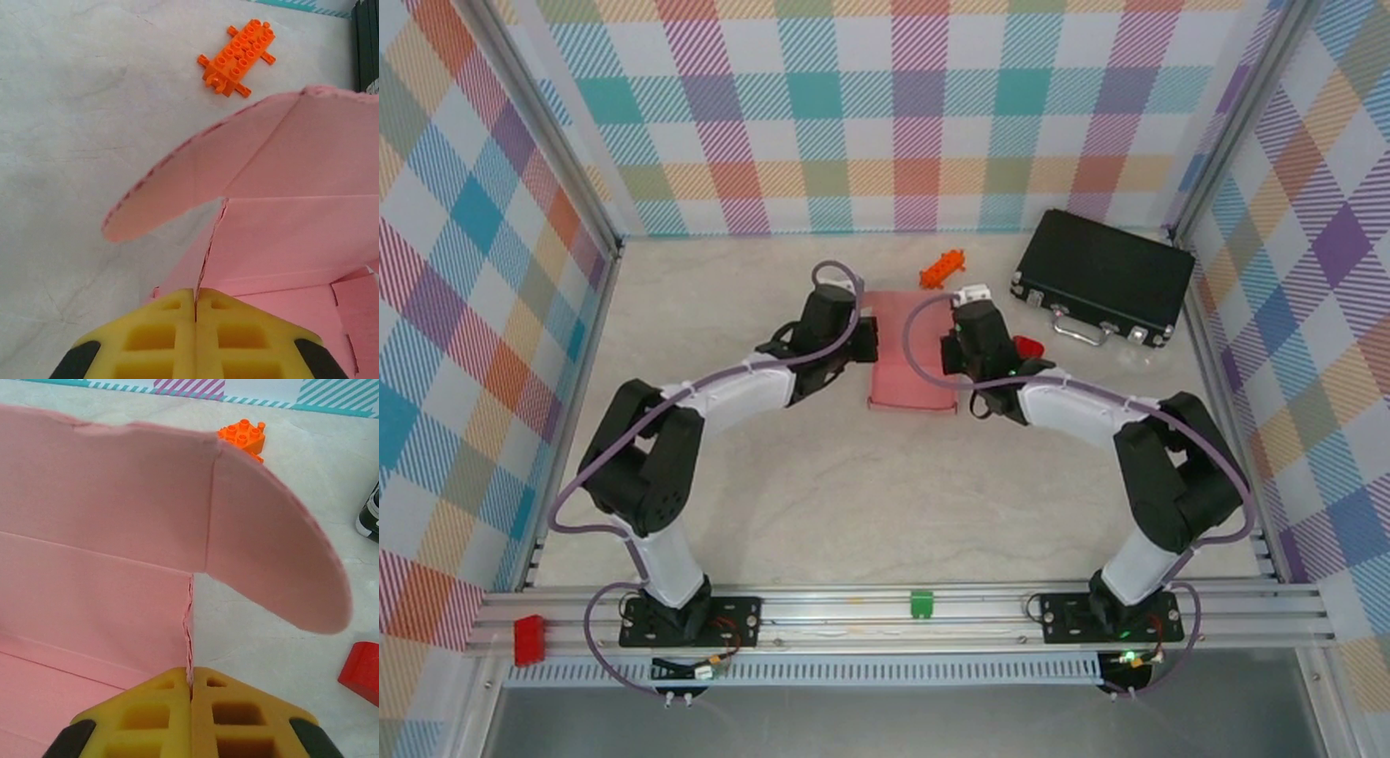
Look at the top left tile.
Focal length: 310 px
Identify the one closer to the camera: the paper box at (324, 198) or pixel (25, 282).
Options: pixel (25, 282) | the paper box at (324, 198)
the paper box at (324, 198)
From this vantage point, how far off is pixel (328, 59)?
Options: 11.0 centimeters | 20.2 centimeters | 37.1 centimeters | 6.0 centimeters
37.1 centimeters
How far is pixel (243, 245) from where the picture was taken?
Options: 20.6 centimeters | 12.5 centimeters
12.5 centimeters
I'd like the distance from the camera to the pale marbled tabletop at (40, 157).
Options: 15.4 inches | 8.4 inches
8.4 inches
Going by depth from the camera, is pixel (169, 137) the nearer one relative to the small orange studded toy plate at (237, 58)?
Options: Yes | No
Yes
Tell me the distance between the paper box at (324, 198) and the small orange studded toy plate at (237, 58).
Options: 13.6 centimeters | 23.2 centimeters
23.2 centimeters
